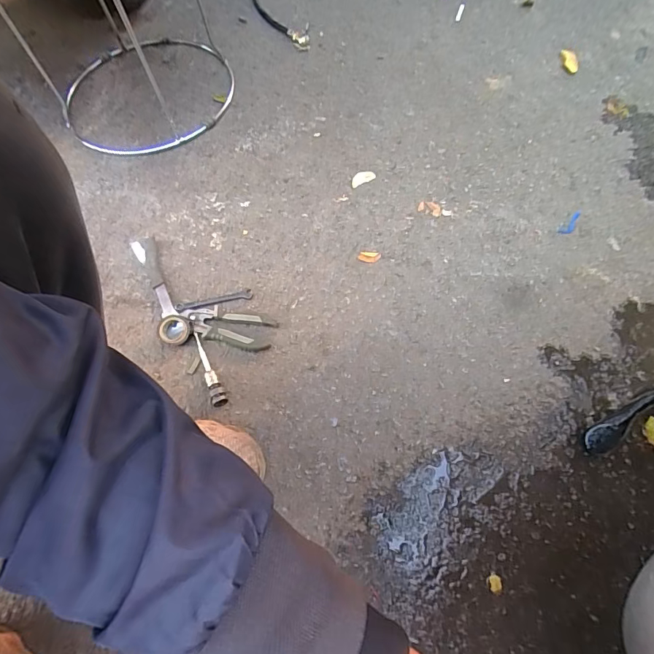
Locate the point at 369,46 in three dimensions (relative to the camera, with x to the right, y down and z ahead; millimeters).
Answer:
(90, -589, 882)

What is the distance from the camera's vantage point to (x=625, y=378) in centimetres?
57.3

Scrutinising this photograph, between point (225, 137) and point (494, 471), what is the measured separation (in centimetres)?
72.0

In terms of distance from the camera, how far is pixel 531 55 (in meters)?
0.85

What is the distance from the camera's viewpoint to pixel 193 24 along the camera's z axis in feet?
2.98

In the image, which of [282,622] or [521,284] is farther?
[521,284]

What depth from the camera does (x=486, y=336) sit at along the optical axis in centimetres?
61.2

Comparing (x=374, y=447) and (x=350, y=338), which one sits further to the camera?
(x=350, y=338)

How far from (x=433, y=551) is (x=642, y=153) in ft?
2.46

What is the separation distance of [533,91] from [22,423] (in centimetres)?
96.7

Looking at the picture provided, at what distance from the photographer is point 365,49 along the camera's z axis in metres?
0.88

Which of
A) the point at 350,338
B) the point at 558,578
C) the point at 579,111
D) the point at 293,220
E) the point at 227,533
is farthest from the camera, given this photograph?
the point at 579,111

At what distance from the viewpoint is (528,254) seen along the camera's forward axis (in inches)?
26.03

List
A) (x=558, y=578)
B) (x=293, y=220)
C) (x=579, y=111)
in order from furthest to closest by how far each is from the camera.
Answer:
(x=579, y=111) → (x=293, y=220) → (x=558, y=578)

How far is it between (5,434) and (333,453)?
0.43 metres

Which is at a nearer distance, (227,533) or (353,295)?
(227,533)

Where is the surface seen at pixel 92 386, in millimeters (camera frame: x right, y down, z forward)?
(-106, 27, 189)

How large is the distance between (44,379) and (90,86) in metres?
0.92

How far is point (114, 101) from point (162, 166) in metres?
0.21

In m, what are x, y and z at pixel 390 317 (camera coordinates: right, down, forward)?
(0.096, -0.015, 0.633)

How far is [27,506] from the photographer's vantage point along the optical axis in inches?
7.40

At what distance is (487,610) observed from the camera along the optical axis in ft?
1.54

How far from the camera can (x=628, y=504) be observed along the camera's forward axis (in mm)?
508
